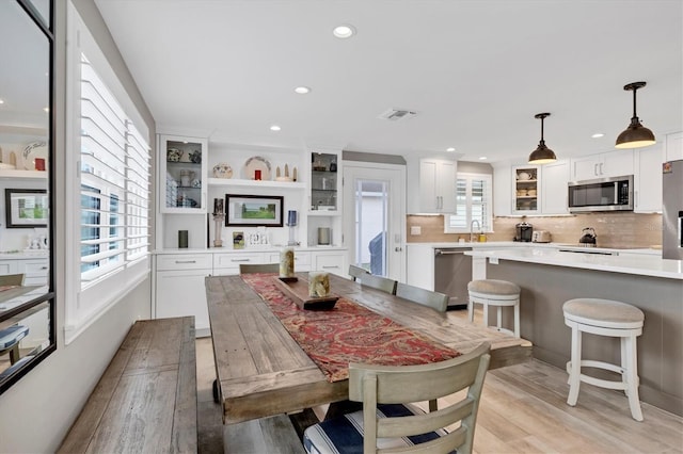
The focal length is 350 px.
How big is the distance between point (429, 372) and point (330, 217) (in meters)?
4.33

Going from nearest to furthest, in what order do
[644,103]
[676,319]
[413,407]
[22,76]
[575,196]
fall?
[22,76] → [413,407] → [676,319] → [644,103] → [575,196]

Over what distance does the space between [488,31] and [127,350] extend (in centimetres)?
282

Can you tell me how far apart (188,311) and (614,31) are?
14.4ft

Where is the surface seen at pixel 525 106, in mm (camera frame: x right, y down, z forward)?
(1700, -1119, 3271)

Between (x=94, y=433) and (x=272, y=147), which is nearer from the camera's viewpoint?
(x=94, y=433)

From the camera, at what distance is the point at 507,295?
315cm

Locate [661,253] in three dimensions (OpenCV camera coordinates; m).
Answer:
(3.84, 0.31, 4.26)

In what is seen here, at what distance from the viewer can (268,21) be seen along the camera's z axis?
6.32 feet

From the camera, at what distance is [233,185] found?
4.68 meters

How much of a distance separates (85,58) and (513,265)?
3.68m

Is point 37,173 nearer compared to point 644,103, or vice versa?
point 37,173

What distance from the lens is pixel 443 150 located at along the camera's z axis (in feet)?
17.6

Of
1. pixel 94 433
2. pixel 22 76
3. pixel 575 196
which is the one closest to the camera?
pixel 22 76

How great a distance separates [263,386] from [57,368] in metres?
0.87

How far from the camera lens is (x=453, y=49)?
2229 mm

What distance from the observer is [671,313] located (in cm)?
240

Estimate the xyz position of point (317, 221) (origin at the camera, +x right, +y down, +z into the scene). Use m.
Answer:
(-0.35, -0.09, 5.21)

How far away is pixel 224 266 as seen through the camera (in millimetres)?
4250

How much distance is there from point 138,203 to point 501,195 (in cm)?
556

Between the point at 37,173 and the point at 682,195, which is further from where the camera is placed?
the point at 682,195

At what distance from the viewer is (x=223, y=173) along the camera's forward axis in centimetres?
463

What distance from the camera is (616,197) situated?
4.87 m
